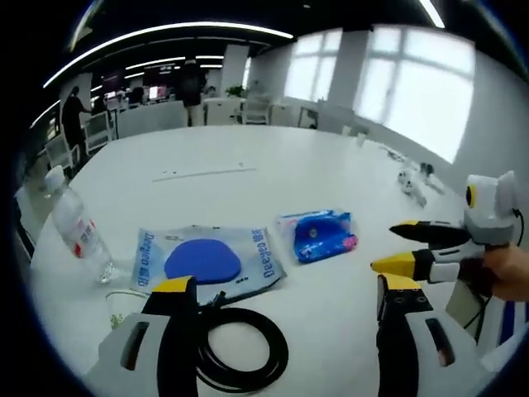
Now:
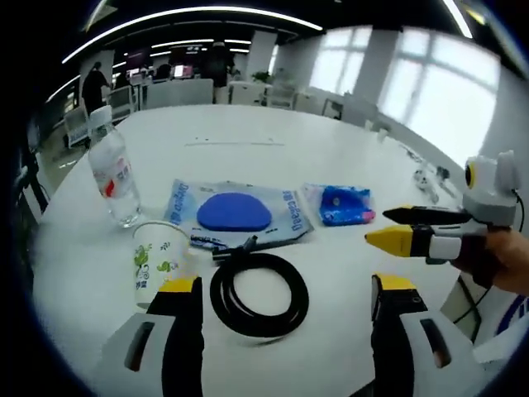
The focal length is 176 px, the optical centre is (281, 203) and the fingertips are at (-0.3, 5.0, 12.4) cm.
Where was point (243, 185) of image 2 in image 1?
[209, 228]
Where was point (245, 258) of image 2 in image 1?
[216, 313]
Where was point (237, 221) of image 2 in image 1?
[205, 272]
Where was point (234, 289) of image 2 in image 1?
[209, 347]
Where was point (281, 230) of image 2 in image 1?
[252, 278]
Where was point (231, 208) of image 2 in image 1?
[198, 258]
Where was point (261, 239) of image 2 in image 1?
[231, 292]
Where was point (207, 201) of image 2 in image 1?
[173, 251]
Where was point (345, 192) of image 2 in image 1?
[323, 220]
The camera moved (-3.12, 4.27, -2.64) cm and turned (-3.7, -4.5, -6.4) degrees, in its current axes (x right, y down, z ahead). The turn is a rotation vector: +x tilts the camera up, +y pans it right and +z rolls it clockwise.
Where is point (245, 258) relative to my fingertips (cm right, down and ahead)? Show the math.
In image 1: (216, 313)
Lens distortion: too large to triangulate
Estimated depth ≈ 20.1 cm
Right of the camera ≈ -4.4 cm
Down from the camera ≈ 6.6 cm
Offset = (right, down, depth) − fingertips = (-4.4, 6.6, 20.1) − (-0.3, 5.0, 12.4) = (-4.1, 1.6, 7.7) cm
Between the fingers? no
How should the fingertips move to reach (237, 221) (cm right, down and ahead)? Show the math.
In image 1: (205, 272)
Lens distortion: too large to triangulate
Estimated depth ≈ 24.4 cm
Right of the camera ≈ -6.3 cm
Down from the camera ≈ 2.5 cm
Offset = (right, down, depth) − fingertips = (-6.3, 2.5, 24.4) − (-0.3, 5.0, 12.4) = (-6.0, -2.5, 12.0) cm
Between the fingers? no
